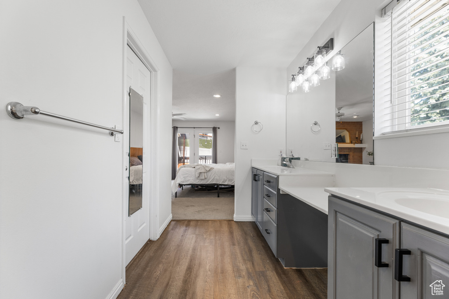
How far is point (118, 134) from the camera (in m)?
1.552
